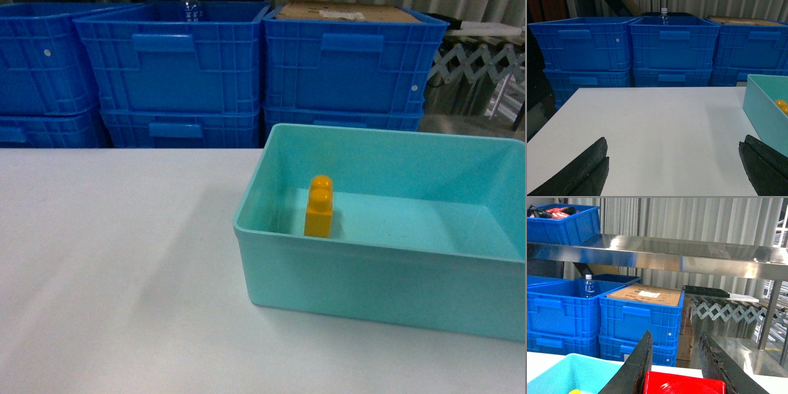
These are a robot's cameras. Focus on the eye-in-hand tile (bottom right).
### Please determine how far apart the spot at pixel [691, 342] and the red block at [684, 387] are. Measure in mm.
Around 1004mm.

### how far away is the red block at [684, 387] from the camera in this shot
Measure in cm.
Around 6.8cm.

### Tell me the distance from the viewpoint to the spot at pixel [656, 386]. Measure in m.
Around 0.073m.

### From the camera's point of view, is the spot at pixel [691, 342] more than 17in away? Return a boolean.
True

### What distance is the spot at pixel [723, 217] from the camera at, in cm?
Around 188.9cm.

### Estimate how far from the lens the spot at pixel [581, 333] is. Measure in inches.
Around 24.2in.

